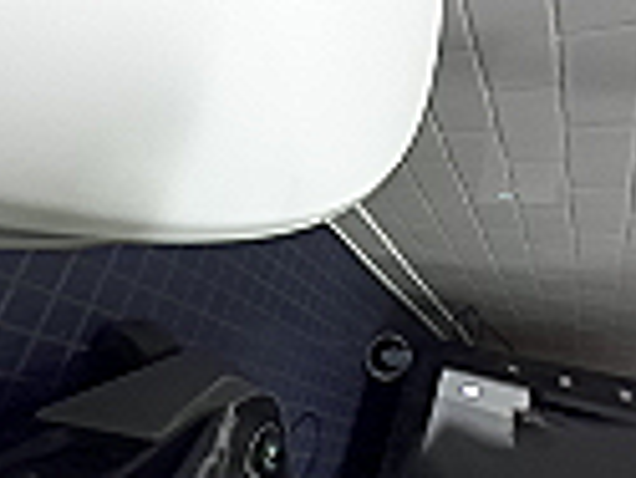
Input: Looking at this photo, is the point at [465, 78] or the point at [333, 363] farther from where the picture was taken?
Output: the point at [333, 363]
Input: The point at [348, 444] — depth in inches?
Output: 48.8 inches
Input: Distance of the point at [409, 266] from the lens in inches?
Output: 47.8 inches
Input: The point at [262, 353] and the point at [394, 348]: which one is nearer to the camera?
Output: the point at [262, 353]
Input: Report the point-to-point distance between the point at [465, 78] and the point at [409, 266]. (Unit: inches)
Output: 27.9 inches
